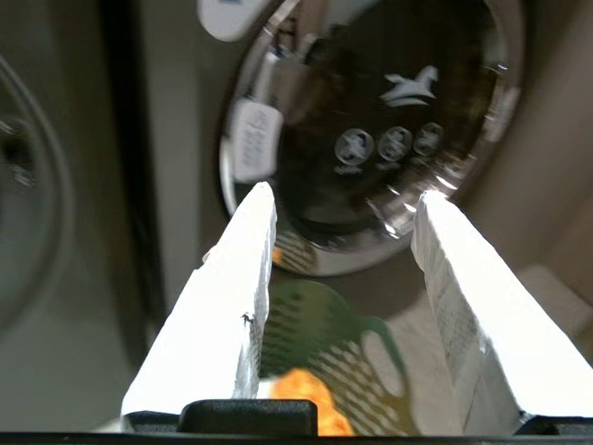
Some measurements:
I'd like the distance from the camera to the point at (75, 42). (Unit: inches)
13.5 inches
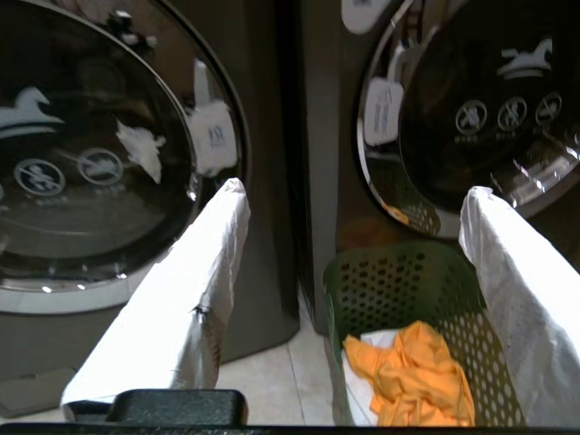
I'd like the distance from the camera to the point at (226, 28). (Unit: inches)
18.8 inches
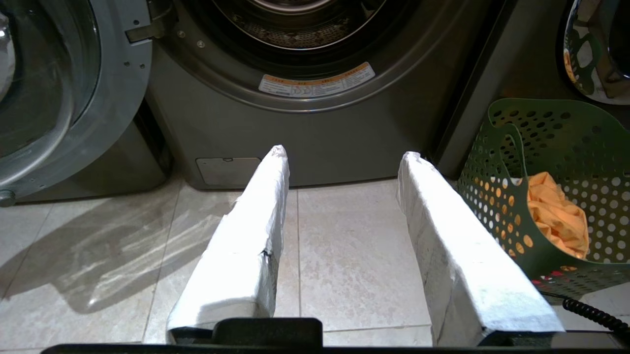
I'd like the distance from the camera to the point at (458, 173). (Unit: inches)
35.6 inches
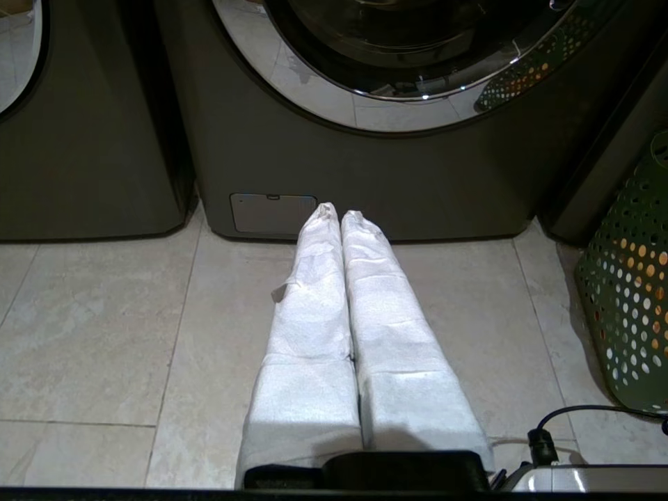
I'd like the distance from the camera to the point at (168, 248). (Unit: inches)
35.7 inches
